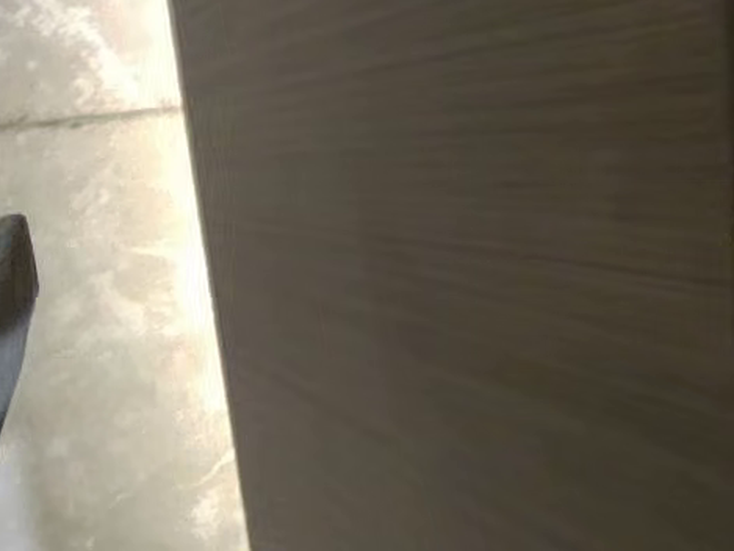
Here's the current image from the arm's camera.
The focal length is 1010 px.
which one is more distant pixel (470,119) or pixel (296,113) Pixel (296,113)
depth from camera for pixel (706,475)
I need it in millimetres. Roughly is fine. ~146 mm
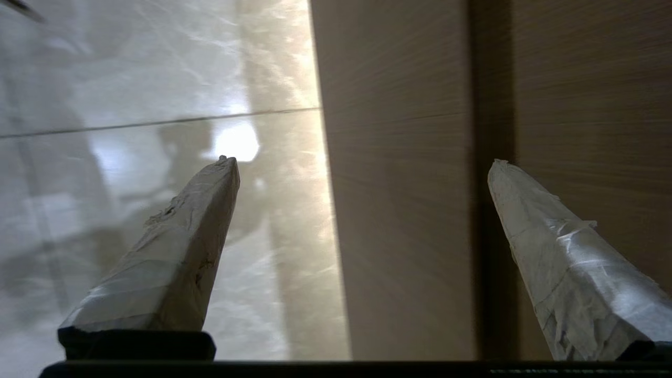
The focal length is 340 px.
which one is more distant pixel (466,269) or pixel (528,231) Pixel (466,269)
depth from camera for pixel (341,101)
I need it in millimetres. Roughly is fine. ~338 mm
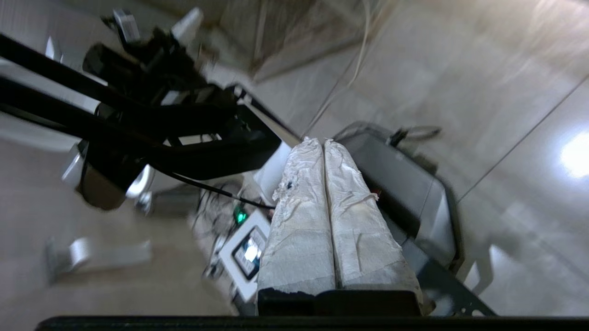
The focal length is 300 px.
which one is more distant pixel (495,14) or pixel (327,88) Pixel (327,88)
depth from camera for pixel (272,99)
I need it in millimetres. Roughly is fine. ~1344 mm
